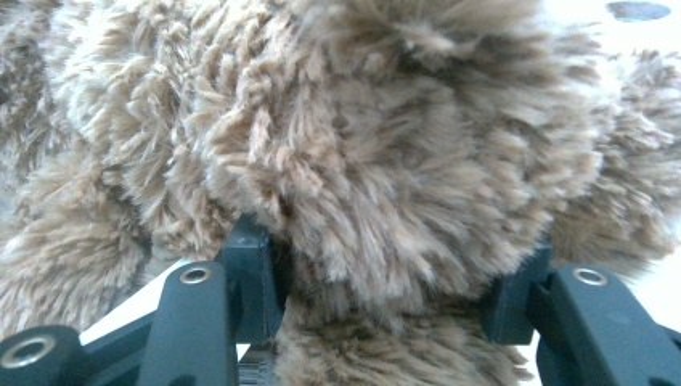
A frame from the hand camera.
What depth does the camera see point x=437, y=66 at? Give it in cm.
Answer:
approx. 6.9 centimeters
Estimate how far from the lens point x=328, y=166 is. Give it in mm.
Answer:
approx. 74 millimeters
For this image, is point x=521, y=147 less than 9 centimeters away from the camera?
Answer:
yes
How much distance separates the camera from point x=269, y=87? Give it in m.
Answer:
approx. 0.077 meters
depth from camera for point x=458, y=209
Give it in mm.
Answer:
approx. 72 millimeters
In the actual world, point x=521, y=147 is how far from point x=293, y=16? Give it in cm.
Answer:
approx. 5.4 centimeters
